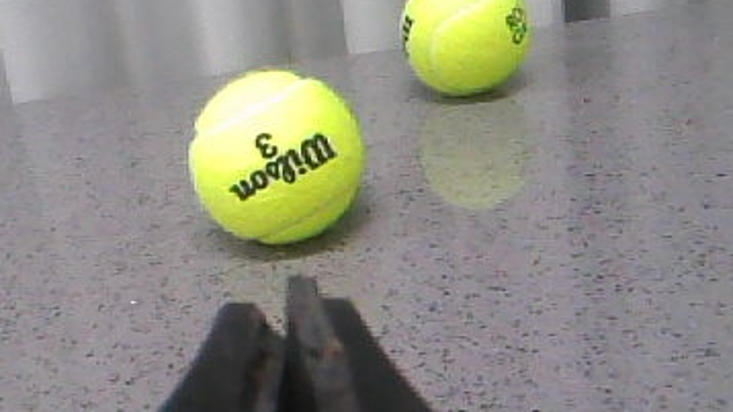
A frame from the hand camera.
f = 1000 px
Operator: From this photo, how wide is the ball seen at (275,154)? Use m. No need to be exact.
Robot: About 0.07 metres.
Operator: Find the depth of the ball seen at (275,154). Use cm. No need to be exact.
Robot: It's about 37 centimetres away.
